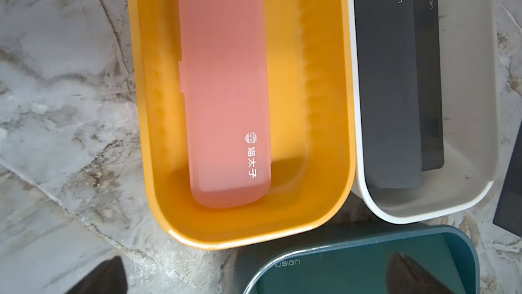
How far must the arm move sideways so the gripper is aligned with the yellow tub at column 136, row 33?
7.9cm left.
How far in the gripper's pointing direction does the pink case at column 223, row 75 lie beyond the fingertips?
Approx. 16.2cm.
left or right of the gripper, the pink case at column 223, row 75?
Left.
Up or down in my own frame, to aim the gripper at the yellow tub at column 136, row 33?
Up.
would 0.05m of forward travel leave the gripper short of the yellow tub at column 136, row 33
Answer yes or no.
Yes.
